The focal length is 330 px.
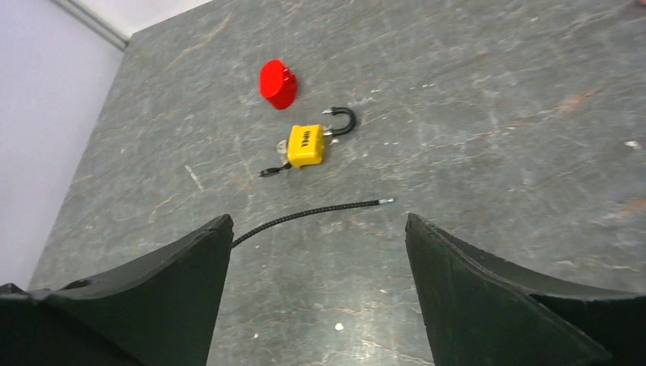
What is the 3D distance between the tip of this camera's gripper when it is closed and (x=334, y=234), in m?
0.20

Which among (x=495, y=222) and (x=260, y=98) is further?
(x=260, y=98)

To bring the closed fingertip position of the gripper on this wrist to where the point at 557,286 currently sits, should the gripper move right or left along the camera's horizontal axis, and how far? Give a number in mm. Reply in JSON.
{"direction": "right", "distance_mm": 52}

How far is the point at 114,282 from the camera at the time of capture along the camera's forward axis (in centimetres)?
7.5

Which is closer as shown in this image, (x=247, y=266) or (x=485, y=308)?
(x=485, y=308)

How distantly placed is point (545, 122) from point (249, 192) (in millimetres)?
329

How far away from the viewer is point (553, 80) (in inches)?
11.80

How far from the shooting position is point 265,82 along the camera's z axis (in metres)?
0.44

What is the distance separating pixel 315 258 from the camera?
0.35 metres

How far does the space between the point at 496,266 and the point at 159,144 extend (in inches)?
23.05

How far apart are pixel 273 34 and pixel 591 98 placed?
0.43 meters

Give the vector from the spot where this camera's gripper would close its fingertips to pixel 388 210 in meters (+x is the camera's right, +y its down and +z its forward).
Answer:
(0.068, 0.009, 0.180)

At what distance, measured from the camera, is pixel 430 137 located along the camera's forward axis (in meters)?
0.34

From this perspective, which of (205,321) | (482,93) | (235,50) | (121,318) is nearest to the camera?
(121,318)

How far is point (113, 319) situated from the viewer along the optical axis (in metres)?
0.07

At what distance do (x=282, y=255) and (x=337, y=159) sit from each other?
12.5 centimetres

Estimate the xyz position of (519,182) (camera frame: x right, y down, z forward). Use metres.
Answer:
(0.172, -0.001, 0.283)

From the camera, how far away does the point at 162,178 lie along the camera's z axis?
1.726 feet

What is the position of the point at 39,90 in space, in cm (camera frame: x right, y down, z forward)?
(-59.2, -19.7, 68.3)

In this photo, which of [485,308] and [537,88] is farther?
[537,88]

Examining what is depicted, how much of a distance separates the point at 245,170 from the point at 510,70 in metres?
0.33

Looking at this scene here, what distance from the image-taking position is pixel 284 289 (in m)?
0.35

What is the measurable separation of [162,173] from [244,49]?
243 mm

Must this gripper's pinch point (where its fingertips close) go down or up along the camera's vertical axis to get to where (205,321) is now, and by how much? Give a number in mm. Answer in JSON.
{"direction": "down", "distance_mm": 31}

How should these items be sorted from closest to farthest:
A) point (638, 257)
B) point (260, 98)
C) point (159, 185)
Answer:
point (638, 257)
point (260, 98)
point (159, 185)

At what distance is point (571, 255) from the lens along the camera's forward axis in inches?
9.79

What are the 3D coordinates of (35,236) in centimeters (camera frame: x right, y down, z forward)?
(-58.2, 10.7, 66.3)
